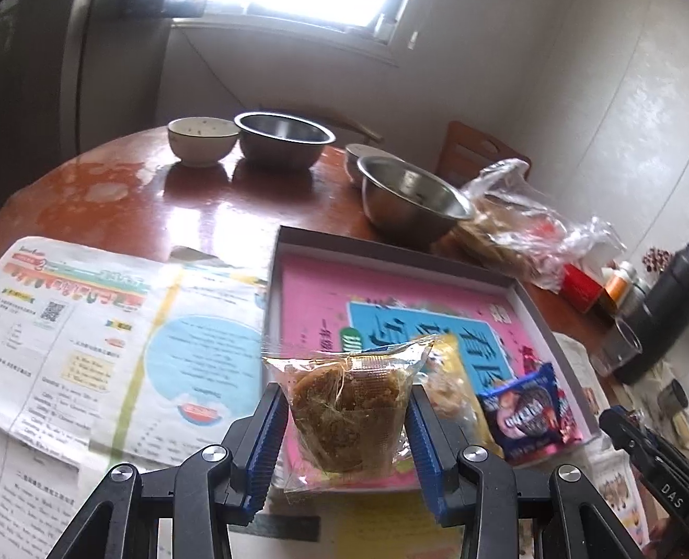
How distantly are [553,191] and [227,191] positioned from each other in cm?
118.4

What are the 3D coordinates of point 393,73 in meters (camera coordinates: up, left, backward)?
(0.843, -0.195, -1.112)

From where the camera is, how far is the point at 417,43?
3.355 feet

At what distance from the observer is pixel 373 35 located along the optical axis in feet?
3.394

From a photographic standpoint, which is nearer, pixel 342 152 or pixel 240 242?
pixel 240 242

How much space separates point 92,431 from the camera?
0.443ft

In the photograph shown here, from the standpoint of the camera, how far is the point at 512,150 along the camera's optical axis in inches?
45.22

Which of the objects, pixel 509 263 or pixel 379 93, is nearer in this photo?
pixel 509 263

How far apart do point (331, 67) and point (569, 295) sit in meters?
1.139

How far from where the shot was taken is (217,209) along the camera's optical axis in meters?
0.356

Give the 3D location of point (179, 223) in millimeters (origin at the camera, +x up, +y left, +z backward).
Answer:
(64, 178, -315)

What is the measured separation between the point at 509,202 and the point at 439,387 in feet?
1.216

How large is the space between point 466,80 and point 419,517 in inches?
58.59

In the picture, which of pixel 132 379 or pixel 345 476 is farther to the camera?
pixel 132 379

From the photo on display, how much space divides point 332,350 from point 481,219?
329 mm

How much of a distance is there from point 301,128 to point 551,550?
0.605 m

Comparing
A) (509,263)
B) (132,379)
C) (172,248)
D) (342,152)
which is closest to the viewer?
(132,379)

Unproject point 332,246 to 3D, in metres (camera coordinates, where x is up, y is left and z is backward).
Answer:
(0.032, 0.012, -0.312)

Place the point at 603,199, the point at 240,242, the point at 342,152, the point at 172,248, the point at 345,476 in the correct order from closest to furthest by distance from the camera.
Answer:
the point at 345,476 < the point at 172,248 < the point at 240,242 < the point at 342,152 < the point at 603,199

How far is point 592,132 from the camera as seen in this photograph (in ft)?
2.748

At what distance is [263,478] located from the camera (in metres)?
0.073

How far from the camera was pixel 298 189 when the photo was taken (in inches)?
18.03

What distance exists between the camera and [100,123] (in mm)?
657
